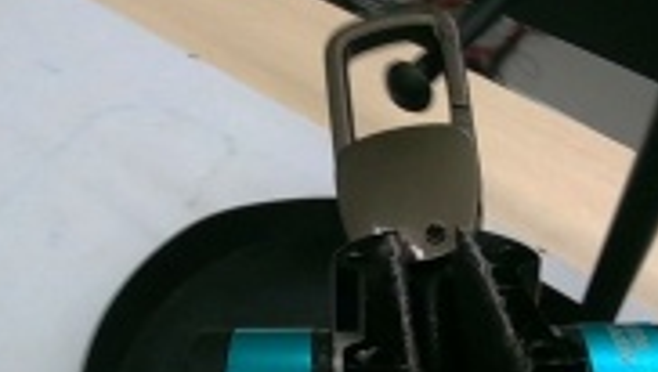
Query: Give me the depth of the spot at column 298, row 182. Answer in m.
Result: 0.348
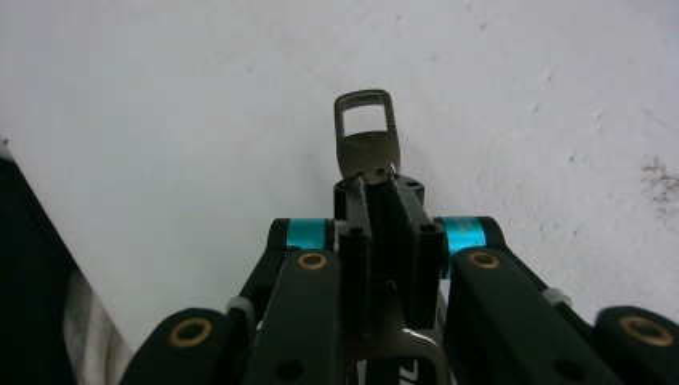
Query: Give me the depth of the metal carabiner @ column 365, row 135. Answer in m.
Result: 0.124
